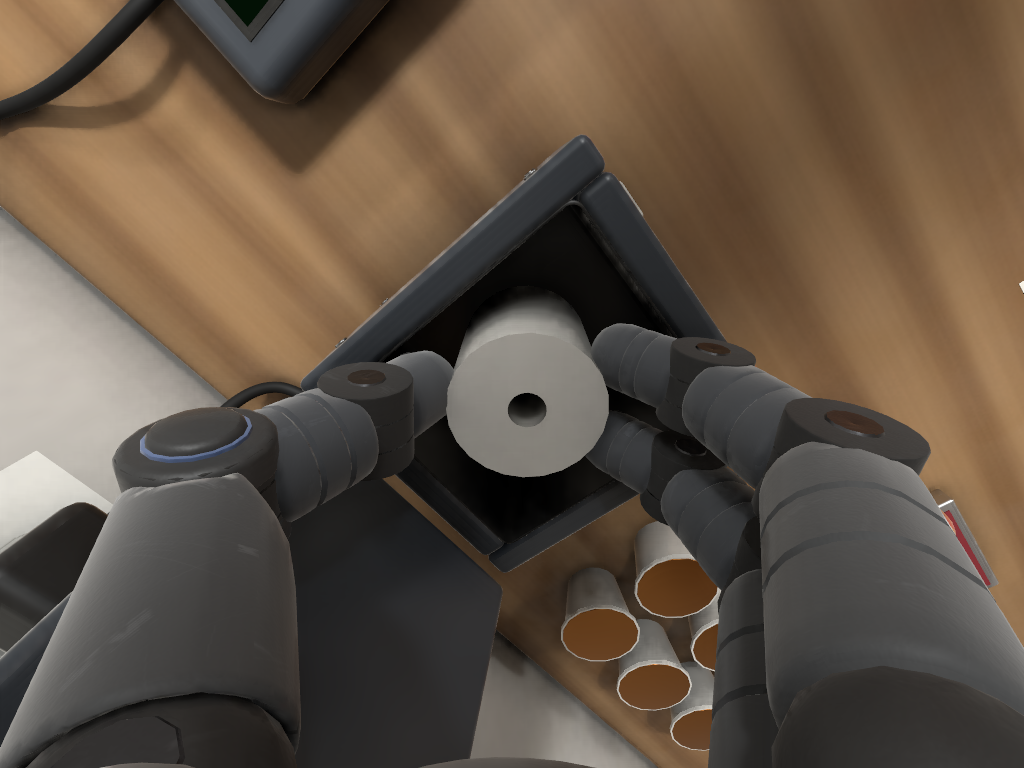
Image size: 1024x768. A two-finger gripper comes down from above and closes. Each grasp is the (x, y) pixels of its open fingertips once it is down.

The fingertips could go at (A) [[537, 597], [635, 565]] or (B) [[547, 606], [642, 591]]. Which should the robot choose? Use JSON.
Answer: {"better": "B", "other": "blocked"}

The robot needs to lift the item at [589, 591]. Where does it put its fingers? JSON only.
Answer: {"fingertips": [[546, 577], [642, 610]]}

